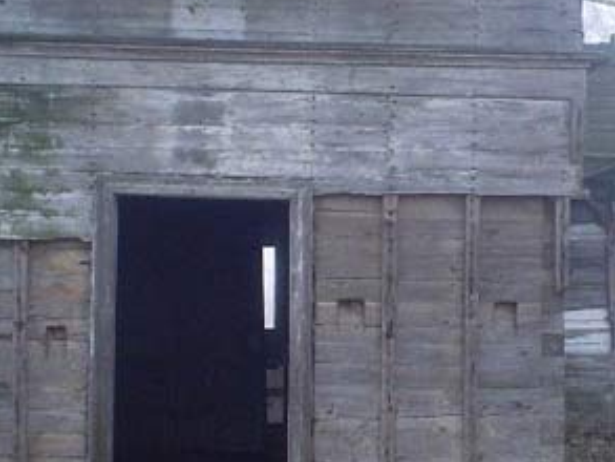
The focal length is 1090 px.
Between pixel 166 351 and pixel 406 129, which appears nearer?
pixel 406 129

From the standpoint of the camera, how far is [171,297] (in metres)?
12.7

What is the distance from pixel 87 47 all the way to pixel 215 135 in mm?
1025

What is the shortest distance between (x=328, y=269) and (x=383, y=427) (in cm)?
111

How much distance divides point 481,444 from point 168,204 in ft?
18.5

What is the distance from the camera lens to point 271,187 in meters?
7.22

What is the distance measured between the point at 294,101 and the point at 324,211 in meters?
0.76

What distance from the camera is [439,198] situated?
24.1 feet

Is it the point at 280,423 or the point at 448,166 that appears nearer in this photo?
the point at 448,166

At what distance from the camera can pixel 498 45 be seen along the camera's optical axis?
732cm

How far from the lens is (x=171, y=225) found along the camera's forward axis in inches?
490

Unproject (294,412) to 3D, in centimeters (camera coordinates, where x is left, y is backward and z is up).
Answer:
(8, -734, -121)

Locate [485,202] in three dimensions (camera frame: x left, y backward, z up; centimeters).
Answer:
(-121, -735, 19)

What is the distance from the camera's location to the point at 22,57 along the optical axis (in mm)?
7187

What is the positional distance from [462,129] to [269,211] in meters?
5.13

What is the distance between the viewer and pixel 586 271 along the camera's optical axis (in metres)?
12.3

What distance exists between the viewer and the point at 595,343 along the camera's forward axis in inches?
483

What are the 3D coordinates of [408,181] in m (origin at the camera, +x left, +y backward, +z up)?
(-0.68, -7.28, 0.33)

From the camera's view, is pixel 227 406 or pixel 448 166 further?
pixel 227 406

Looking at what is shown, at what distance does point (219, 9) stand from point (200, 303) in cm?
599

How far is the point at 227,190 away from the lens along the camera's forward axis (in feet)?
23.6
